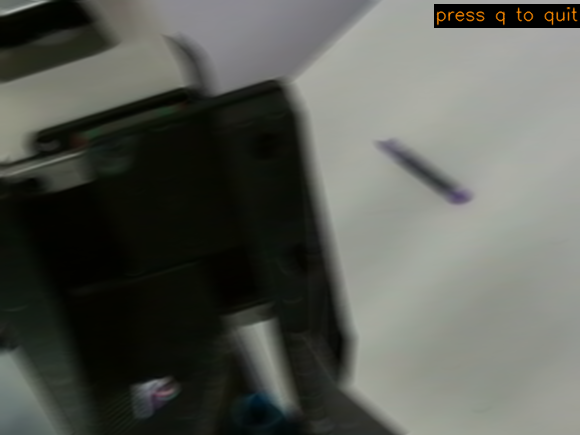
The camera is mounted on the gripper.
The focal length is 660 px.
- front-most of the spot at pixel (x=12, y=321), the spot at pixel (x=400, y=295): spot at pixel (x=12, y=321)
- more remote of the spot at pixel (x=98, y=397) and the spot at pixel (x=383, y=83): spot at pixel (x=383, y=83)
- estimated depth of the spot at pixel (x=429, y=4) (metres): 0.681
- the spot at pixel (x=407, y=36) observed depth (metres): 0.671
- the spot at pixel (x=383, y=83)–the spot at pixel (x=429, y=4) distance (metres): 0.102
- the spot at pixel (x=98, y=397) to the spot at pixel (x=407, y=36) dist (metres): 0.565
